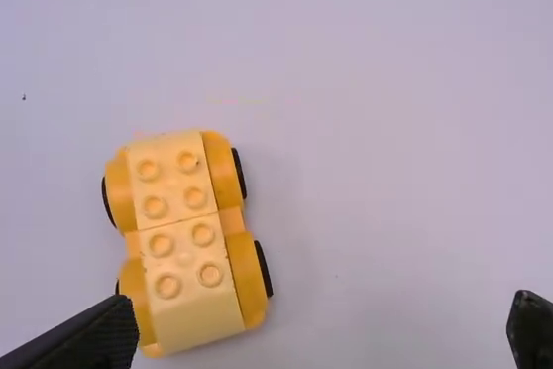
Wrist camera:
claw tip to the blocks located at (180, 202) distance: 87 mm
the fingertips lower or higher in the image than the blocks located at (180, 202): Lower
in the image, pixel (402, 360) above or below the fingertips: Below
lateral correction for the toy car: Left by 42 mm
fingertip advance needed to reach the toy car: 85 mm
